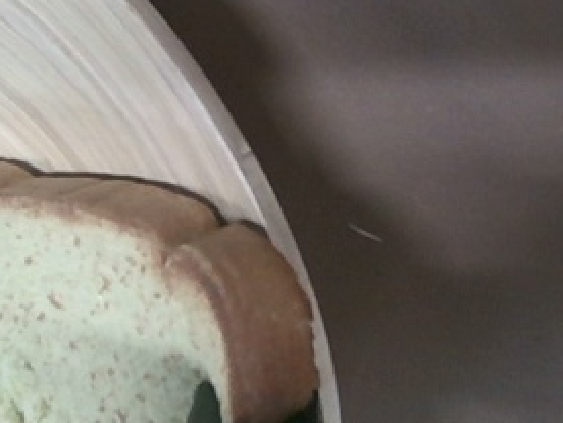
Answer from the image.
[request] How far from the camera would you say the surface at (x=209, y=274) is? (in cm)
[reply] It's 14.6 cm away.
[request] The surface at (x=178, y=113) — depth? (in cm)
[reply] I'd estimate 16.9 cm.
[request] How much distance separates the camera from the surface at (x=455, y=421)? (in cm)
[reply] Somewhere near 21.3 cm.
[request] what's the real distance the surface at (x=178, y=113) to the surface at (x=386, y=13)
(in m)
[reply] I get 0.054 m.
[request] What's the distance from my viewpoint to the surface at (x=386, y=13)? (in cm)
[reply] Around 18.0 cm.
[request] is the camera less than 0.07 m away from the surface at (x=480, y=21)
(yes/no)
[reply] No
